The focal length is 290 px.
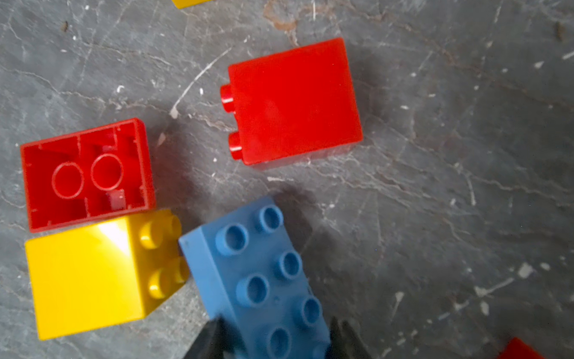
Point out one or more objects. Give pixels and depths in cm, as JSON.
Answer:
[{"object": "long blue brick", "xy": [267, 303], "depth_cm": 9.6}, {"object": "upturned red brick", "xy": [85, 174], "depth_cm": 10.7}, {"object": "yellow brick", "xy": [89, 272], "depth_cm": 9.4}]

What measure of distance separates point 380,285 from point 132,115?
0.415 ft

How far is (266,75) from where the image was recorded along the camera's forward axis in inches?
3.59

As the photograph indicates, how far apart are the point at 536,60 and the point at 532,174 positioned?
0.043m

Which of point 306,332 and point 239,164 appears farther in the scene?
point 239,164

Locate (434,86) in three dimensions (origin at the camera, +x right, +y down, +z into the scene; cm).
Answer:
(6.0, -3.5, 11.8)

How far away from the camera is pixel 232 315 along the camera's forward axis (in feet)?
0.287

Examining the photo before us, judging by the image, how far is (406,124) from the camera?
118 mm

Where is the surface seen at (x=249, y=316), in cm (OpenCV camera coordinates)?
(-1.2, 3.9, 9.0)

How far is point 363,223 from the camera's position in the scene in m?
0.119

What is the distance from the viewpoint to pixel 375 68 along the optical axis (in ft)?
0.392

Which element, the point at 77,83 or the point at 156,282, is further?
the point at 77,83

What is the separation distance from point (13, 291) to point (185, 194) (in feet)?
0.299

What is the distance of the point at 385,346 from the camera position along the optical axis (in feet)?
0.385

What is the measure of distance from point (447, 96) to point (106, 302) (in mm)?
144

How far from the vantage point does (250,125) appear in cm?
9.1

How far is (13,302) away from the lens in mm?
129

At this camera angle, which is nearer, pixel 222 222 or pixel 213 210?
pixel 222 222
